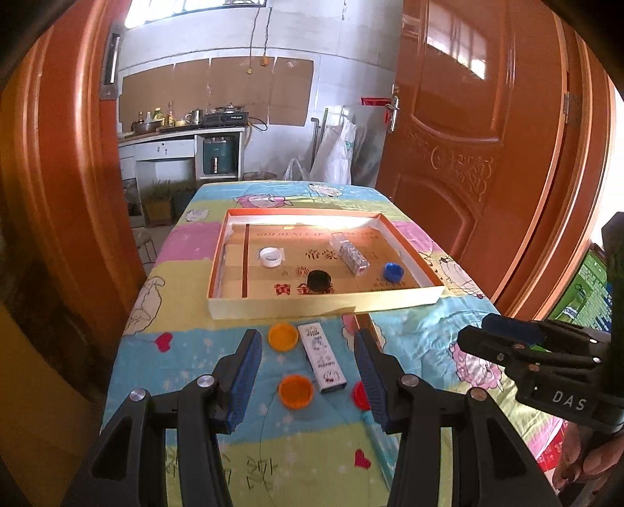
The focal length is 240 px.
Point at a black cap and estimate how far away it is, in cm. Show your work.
Location: (319, 280)
Endpoints: (307, 281), (330, 281)
Size in the image = 330 - 307 = 23 px
Physical size ≈ 3.0 cm
Depth = focal length · physical size / size in the image = 240 · 3.0 / 23 = 31.3 cm
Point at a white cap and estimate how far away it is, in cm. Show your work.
Location: (270, 257)
Endpoints: (259, 257), (284, 257)
Size in the image = 284 - 259 = 25 px
Physical size ≈ 3.4 cm
Depth = focal length · physical size / size in the image = 240 · 3.4 / 25 = 32.6 cm
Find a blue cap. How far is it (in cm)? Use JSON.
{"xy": [393, 272], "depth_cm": 34.2}
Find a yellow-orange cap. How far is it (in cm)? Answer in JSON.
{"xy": [282, 336], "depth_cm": 23.7}
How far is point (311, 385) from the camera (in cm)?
19.2
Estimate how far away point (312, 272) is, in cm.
31.2
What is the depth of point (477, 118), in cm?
48.3
